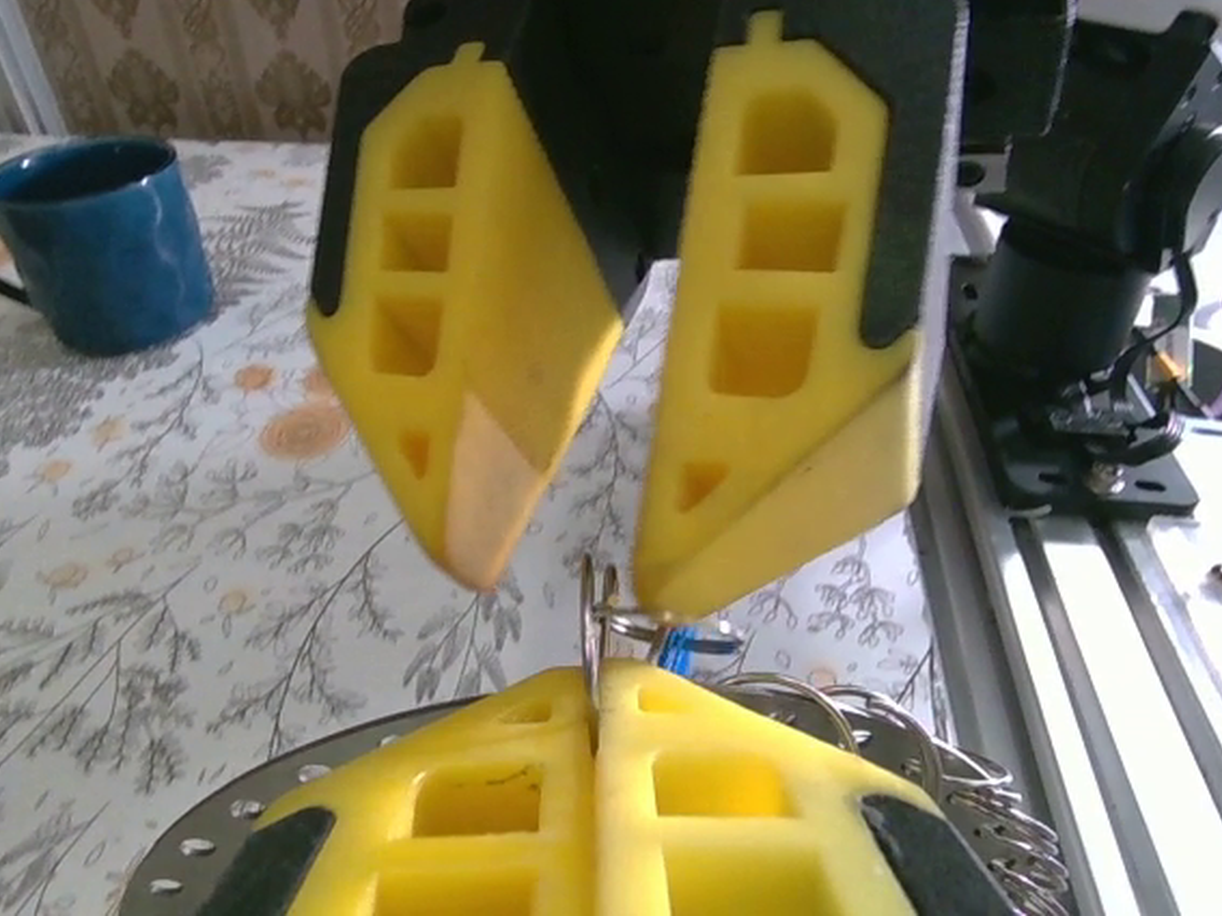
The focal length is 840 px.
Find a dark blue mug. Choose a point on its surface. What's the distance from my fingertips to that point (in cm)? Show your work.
Where the fingertips would meet: at (596, 707), depth ≈ 9.4 cm
Dark blue mug: at (95, 225), depth ≈ 37.8 cm
Forward = object depth − fingertip depth = 37.8 − 9.4 = 28.4 cm
Right of the fingertips ≈ -22.2 cm
Down from the fingertips ≈ -11.4 cm
Total distance = √(forward² + right² + down²) = √(28.4² + (-22.2)² + (-11.4)²) = 37.8 cm
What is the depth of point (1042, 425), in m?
0.341
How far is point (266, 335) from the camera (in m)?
0.437
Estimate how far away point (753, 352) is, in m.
0.090
